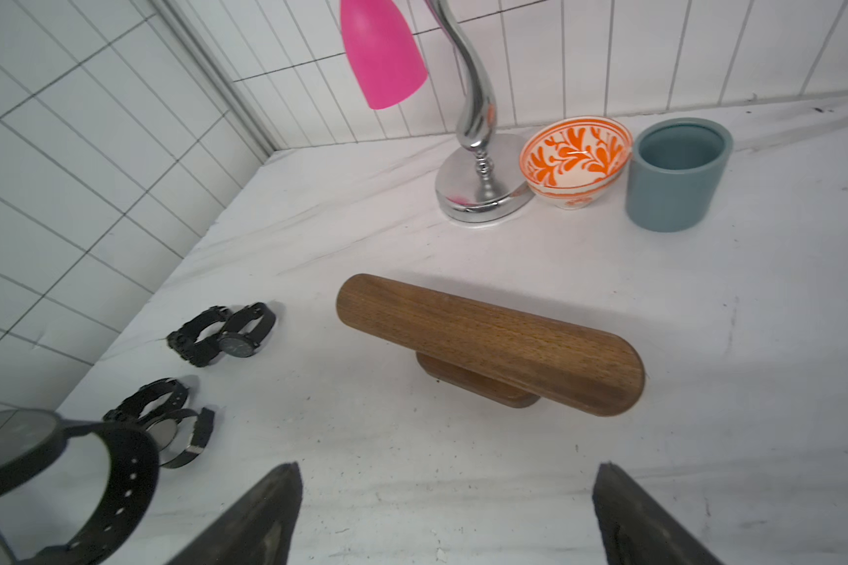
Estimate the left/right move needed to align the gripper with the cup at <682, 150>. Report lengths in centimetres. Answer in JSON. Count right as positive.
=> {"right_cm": 22.5}
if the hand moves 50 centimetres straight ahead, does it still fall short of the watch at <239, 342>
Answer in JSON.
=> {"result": false}
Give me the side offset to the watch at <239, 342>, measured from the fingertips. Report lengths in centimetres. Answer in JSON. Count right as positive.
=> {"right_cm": -26.2}
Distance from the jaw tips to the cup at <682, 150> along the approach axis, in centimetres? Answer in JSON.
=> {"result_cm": 28.4}
